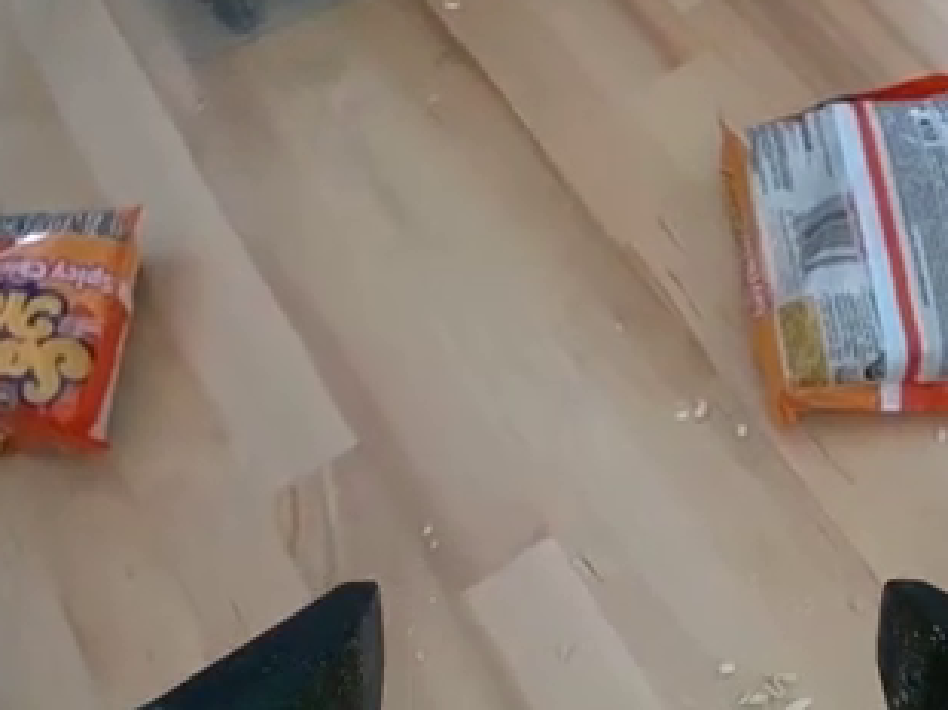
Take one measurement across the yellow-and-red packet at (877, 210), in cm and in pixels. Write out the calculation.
Actual size ~ 13.4 cm
Opposite edges: (846, 94), (932, 412)
Apparent size = sqrt((932 - 846)**2 + (412 - 94)**2) = 329 px
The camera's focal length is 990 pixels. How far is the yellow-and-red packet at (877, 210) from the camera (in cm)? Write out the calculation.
Depth = focal length * actual size / apparent size = 990 * 13.4 / 329 = 40.3 cm
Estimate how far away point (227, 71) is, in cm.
49.8
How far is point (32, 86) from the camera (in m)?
0.51
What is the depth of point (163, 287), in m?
0.46
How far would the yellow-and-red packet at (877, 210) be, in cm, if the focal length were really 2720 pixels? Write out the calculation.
Depth = focal length * actual size / apparent size = 2720 * 13.4 / 329 = 110.8 cm
